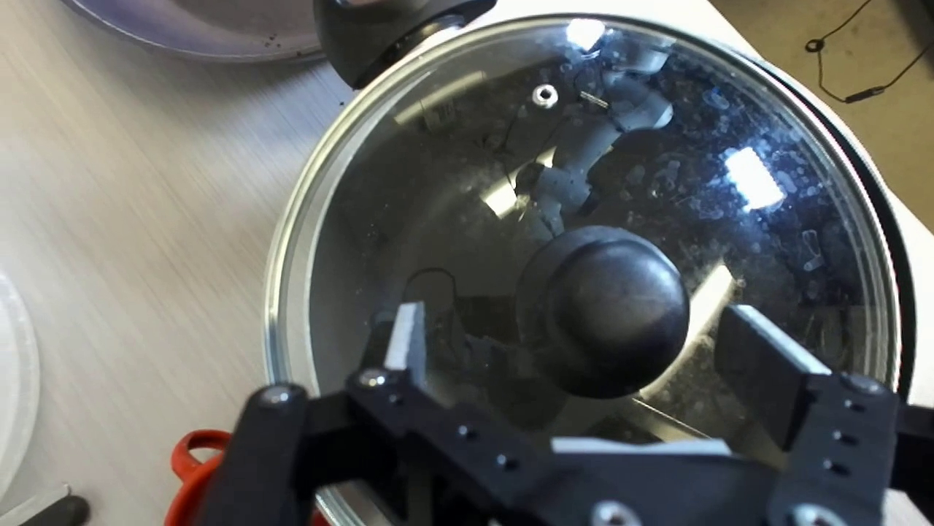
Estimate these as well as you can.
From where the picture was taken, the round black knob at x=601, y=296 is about 162mm away.
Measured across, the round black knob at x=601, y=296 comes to 54mm.
